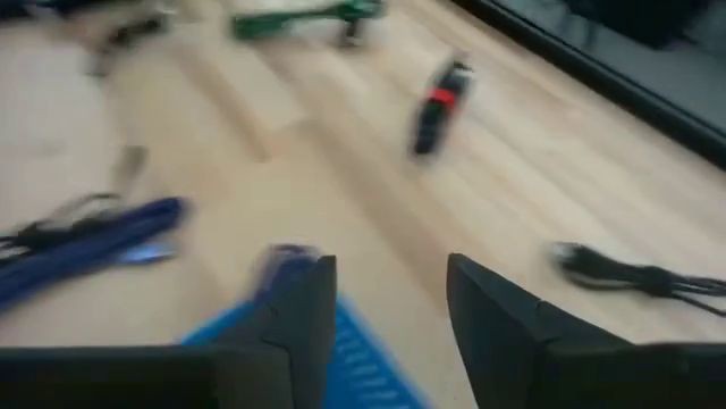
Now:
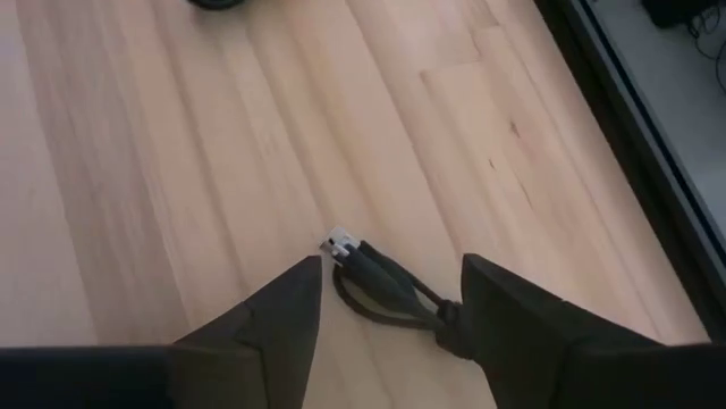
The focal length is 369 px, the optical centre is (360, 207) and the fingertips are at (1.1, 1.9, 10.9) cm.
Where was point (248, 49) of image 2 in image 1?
[449, 169]
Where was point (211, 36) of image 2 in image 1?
[429, 169]
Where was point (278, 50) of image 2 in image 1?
[465, 164]
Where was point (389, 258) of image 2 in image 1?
[594, 251]
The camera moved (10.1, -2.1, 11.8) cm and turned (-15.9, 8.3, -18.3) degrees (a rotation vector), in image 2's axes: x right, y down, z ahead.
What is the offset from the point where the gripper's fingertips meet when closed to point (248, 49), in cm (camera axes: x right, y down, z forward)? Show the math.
Match in image 1: (449, 169)
Lens distortion: small
Without the rotation = (449, 169) rotated by (15.9, -8.3, 18.3) degrees = (422, 87)
Shift in x = 422 - 248 = 174 px
Pixels from centre = 422 - 360 = 62 px
Depth = (focal length * move right - pixels from centre * move ahead) / shift = (369 * 10.1 - 62 * 11.8) / 174 = (3726.9 - 731.6) / 174 = 2995.3 / 174 = 17.2 cm
Right of the camera = (x - centre x) * depth / focal length = (248 - 360) * 17.2 / 369 = -5.2 cm
Down from the camera = (y - centre y) * depth / focal length = (49 - 207) * 17.2 / 369 = -7.4 cm
Offset = (right, down, depth) - fingertips = (-5.2, -7.4, 17.2) - (1.1, 1.9, 10.9) = (-6.3, -9.3, 6.3) cm
Between the fingers? no
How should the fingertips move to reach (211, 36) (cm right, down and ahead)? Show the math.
Match in image 1: (429, 169)
Lens distortion: small
Without the rotation = (429, 169) rotated by (15.9, -8.3, 18.3) degrees = (403, 80)
Shift in x = 403 - 211 = 192 px
Pixels from centre = 403 - 360 = 43 px
Depth = (focal length * move right - pixels from centre * move ahead) / shift = (369 * 10.1 - 43 * 11.8) / 192 = (3726.9 - 507.4) / 192 = 3219.5 / 192 = 16.8 cm
Right of the camera = (x - centre x) * depth / focal length = (211 - 360) * 16.8 / 369 = -6.8 cm
Down from the camera = (y - centre y) * depth / focal length = (36 - 207) * 16.8 / 369 = -7.8 cm
Offset = (right, down, depth) - fingertips = (-6.8, -7.8, 16.8) - (1.1, 1.9, 10.9) = (-7.9, -9.7, 5.9) cm
Between the fingers? no
